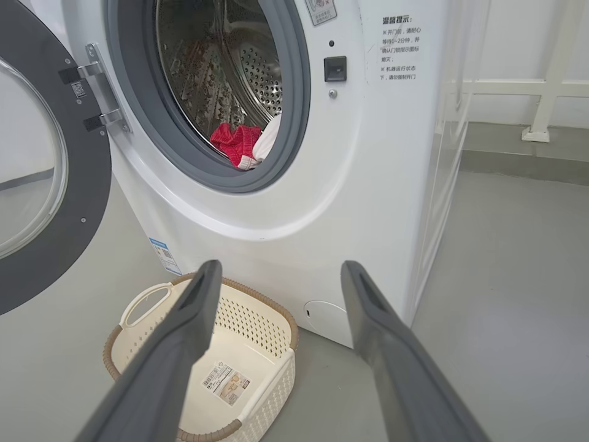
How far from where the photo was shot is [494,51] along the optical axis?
104.2cm

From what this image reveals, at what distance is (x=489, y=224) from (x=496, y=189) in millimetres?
191

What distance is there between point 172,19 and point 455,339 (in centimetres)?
76.9

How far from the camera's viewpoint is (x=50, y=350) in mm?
618

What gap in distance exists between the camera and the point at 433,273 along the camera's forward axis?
27.48 inches

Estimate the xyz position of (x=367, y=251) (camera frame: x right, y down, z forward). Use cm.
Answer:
(9.1, 3.9, 38.4)

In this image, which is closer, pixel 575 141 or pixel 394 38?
pixel 394 38

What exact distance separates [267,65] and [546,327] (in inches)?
30.77

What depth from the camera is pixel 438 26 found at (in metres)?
0.236

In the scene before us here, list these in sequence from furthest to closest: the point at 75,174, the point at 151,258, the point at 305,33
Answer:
the point at 151,258 → the point at 75,174 → the point at 305,33

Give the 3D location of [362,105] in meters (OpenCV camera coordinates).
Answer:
(0.064, -0.108, 0.298)

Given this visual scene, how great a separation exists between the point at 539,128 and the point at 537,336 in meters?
0.765

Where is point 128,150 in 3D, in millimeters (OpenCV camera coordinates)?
(-313, -133, 555)

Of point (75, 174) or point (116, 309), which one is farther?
point (116, 309)

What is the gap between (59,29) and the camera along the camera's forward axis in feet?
1.483

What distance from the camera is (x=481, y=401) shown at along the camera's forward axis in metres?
0.461

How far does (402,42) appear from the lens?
0.252 meters

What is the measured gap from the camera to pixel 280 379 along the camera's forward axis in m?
0.393

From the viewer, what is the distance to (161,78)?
518 millimetres

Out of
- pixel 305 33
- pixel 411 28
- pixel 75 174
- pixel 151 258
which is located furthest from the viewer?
pixel 151 258

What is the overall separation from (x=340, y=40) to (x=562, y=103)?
114.7 centimetres

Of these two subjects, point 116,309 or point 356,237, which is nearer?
point 356,237

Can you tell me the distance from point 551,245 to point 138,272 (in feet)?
3.472
